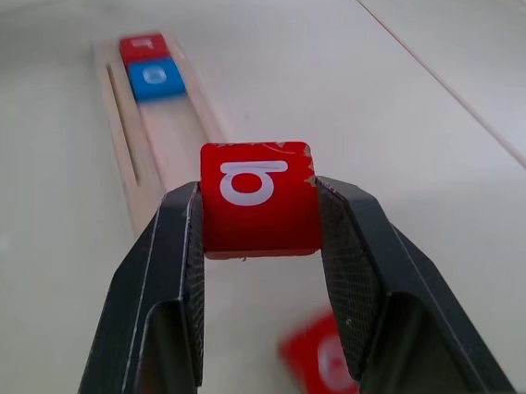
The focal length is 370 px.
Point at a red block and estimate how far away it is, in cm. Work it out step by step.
Position in the image: (259, 192)
Edge pixels: (257, 144), (262, 255)
Apparent size = sqrt((262 - 257)^2 + (255 - 144)^2) = 111 px
True size: about 3.2 cm
Depth = focal length * true size / apparent size = 370 * 3.2 / 111 = 10.7 cm
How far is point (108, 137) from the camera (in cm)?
20.9
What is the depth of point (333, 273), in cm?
8.4
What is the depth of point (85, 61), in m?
0.251
